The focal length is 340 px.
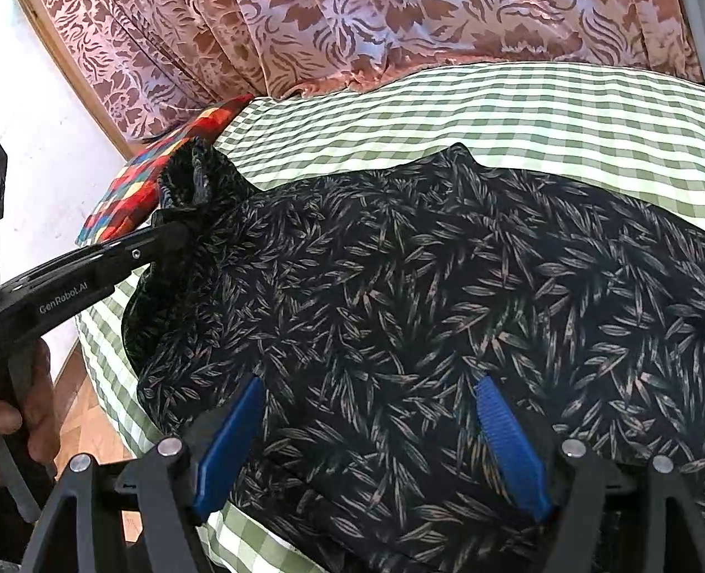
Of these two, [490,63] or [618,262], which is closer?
[618,262]

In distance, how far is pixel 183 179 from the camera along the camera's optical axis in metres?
0.233

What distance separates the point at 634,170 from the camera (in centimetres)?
16.9

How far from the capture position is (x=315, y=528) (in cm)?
10.1

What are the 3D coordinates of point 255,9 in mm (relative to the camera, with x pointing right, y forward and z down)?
(-162, 396, -444)

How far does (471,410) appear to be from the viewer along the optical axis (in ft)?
0.376

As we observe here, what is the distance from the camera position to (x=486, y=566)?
0.231 ft

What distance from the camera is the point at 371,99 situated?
15.76 inches

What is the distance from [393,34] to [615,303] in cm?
49.2

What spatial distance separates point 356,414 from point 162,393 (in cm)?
11.7

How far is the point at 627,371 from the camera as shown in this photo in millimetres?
95

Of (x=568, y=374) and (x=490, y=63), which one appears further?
(x=490, y=63)

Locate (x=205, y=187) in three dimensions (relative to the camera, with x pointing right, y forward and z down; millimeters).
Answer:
(-113, 238, -76)

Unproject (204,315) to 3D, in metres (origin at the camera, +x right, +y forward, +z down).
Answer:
(-0.096, 0.206, 0.018)

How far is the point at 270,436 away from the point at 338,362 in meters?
0.045

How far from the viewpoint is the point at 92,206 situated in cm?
138.4

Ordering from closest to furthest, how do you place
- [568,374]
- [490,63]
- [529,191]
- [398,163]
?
[568,374], [529,191], [398,163], [490,63]

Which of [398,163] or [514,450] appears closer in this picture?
[514,450]

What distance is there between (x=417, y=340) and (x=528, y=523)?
0.088 m

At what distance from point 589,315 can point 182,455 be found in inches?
5.68

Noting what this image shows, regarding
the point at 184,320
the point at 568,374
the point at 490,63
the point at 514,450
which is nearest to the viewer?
the point at 514,450

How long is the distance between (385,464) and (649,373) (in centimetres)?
10.7

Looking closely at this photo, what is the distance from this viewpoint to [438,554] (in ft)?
0.255
